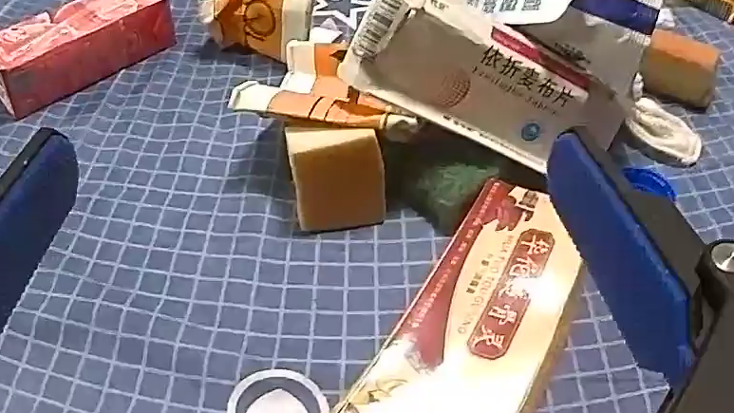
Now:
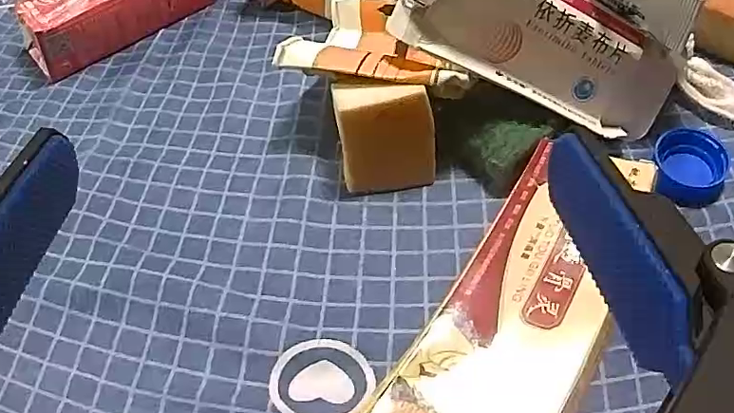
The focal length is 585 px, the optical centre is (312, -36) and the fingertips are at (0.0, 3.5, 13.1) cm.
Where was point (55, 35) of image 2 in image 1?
[19, 73]
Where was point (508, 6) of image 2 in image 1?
[456, 53]
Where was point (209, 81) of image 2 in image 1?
[168, 121]
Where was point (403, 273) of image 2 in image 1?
[354, 308]
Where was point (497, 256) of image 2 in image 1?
[443, 291]
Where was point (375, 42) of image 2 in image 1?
[327, 87]
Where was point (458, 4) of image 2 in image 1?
[406, 51]
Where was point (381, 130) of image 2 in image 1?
[333, 171]
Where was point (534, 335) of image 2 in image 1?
[479, 365]
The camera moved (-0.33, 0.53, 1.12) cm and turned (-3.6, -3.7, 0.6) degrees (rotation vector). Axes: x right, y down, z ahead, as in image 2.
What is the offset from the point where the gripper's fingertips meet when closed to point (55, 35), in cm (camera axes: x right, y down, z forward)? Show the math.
Same point in image 1: (19, 73)
Lens distortion: too large to triangulate
Estimated depth ≈ 33.0 cm
Right of the camera ≈ -15.7 cm
Down from the camera ≈ 4.3 cm
Offset = (right, down, depth) − fingertips = (-15.7, 4.3, 33.0) − (0.0, 3.5, 13.1) = (-15.7, 0.8, 19.9) cm
If I closed now, would that point be between the fingertips? no
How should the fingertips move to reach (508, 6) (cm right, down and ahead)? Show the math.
Same point in image 1: (456, 53)
Lens distortion: too large to triangulate
Estimated depth ≈ 24.1 cm
Right of the camera ≈ 8.4 cm
Down from the camera ≈ 1.8 cm
Offset = (right, down, depth) − fingertips = (8.4, 1.8, 24.1) − (0.0, 3.5, 13.1) = (8.4, -1.7, 11.0) cm
If I closed now, would that point be between the fingertips? no
